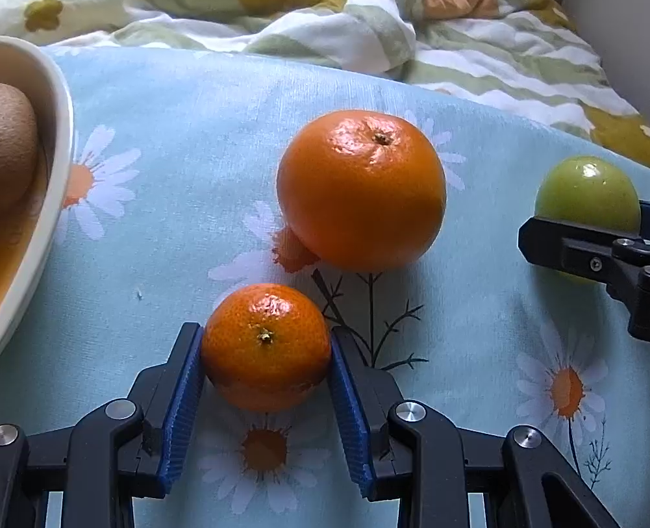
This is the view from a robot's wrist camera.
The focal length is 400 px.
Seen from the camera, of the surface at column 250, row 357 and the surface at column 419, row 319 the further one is the surface at column 419, row 319.
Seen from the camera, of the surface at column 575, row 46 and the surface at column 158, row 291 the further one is the surface at column 575, row 46.
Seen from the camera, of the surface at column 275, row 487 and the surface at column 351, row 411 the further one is the surface at column 275, row 487.
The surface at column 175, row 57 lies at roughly 17.8 centimeters from the camera.
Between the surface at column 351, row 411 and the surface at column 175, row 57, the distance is 18.7 centimeters.
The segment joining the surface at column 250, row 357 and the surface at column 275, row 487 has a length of 5.0 centimeters.
